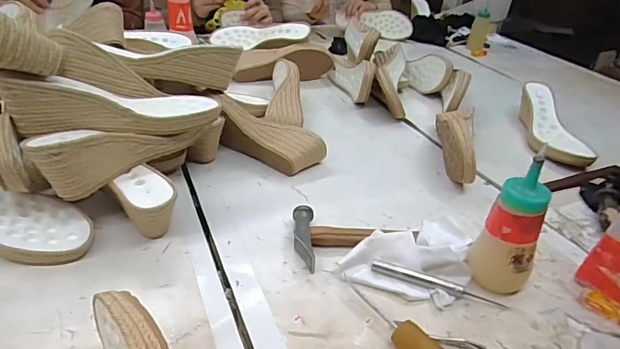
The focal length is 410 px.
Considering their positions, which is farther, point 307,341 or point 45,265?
point 45,265

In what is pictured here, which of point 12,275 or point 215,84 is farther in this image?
point 215,84

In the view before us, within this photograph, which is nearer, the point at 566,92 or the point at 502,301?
the point at 502,301

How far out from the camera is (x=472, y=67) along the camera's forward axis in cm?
109.0

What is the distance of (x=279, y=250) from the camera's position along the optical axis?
49.5 cm

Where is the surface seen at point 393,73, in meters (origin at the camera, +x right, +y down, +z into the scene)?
(0.178, -0.215, 0.880)

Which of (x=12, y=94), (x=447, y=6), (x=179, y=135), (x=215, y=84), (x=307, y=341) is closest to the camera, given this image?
(x=307, y=341)

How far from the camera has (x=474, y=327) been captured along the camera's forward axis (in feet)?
1.39

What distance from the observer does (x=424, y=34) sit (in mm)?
1347

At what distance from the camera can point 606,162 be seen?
712 mm

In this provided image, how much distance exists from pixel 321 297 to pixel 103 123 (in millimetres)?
332

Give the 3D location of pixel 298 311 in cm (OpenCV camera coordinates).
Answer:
(-1.2, 14.1, 42.2)

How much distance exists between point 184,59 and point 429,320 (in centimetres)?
48.4

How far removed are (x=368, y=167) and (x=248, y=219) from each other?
23.0 centimetres

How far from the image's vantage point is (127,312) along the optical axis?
299mm

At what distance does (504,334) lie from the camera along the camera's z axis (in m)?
0.42

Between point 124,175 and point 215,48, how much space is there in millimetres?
240

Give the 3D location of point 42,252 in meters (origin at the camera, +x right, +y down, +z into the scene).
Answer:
(-0.283, 0.083, 0.436)

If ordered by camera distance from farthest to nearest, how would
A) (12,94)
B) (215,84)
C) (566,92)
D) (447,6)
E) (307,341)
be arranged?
(447,6) > (566,92) > (215,84) > (12,94) > (307,341)

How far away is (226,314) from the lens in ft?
1.36

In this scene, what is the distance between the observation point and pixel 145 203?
45.0 cm

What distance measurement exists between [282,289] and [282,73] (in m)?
0.50

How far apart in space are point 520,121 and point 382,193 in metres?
0.39
